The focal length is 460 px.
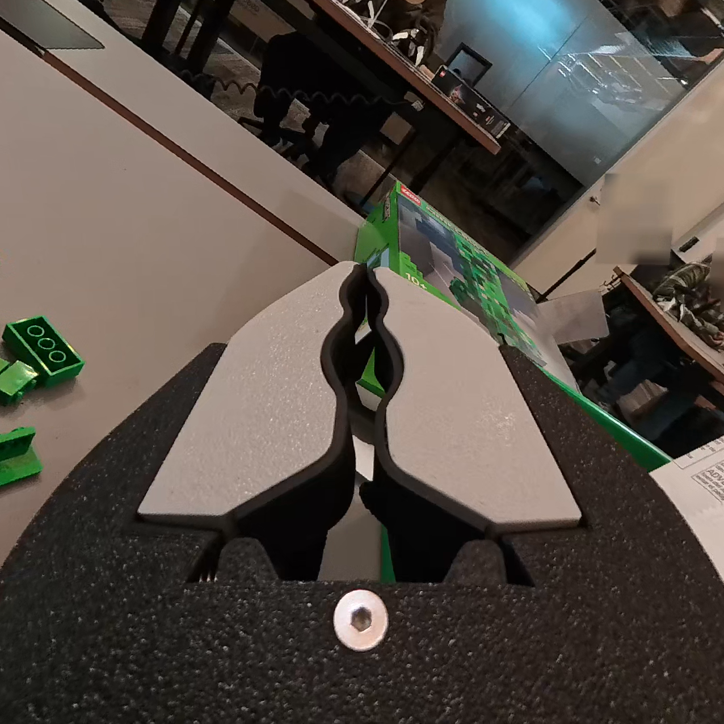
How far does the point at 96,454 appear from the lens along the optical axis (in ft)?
0.245

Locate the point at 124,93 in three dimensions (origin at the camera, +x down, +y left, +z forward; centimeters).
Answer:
(-26.2, 23.0, 41.5)

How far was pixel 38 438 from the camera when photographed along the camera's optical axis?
197mm

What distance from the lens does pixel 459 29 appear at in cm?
302.8

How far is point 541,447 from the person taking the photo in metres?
0.076

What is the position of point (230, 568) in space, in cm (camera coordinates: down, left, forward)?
(2.5, 1.6, 6.1)

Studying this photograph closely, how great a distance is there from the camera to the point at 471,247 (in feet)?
1.734

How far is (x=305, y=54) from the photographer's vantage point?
1.506 meters

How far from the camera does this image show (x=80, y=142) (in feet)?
1.078

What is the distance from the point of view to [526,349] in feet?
1.335

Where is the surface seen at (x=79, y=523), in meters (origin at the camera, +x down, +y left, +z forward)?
(0.021, 0.038, 0.066)

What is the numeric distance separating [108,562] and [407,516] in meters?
0.041

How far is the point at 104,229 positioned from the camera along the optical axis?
11.39 inches

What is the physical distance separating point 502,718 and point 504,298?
462mm
